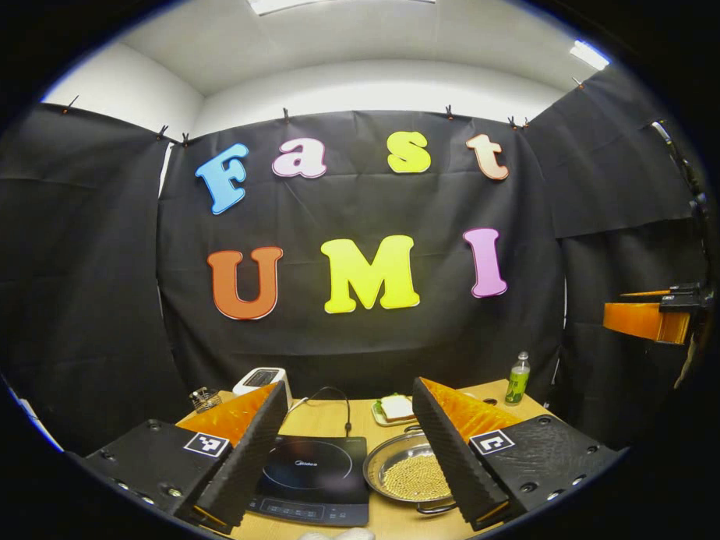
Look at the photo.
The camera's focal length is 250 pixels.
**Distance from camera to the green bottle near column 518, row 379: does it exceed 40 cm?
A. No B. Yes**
B.

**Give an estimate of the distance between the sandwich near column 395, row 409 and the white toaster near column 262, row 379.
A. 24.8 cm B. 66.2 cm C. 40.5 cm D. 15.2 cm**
C.

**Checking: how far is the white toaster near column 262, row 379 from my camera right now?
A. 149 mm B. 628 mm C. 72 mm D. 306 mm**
B.

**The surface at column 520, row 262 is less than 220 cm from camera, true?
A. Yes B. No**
A.

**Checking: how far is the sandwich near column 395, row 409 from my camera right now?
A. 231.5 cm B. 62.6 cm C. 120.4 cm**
B.

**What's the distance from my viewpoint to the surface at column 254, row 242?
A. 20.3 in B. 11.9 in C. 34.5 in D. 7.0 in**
C.

